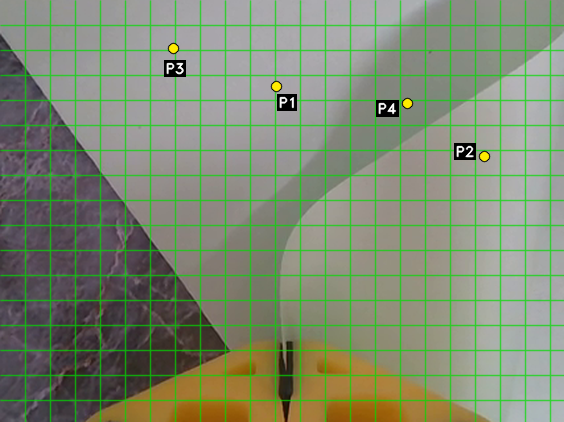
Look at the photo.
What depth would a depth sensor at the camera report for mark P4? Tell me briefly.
The camera is 9.9 cm from mark P4.
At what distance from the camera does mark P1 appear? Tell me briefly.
Its depth is about 9.6 cm.
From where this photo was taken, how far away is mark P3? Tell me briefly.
Somewhere near 9.3 cm.
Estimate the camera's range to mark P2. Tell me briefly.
Roughly 10.2 cm.
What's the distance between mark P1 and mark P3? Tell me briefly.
They're about 2.0 cm apart.
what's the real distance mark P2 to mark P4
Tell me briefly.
My estimate is 1.9 cm.
